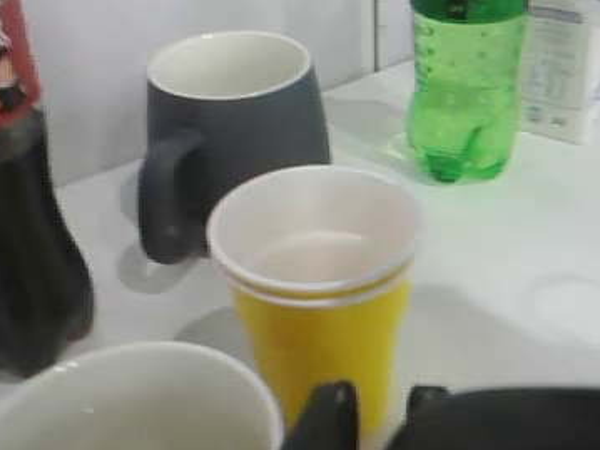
the dark-grey mug @ (x=236, y=121) z distance from camera: 36.4 centimetres.
the point at (x=565, y=57) rearward offset from the point at (x=164, y=296): 7.1 centimetres.
which nearer the point at (x=25, y=156) or the green soda bottle @ (x=472, y=0): The point at (x=25, y=156).
the point at (x=325, y=0) distance to camera: 53.5 centimetres.
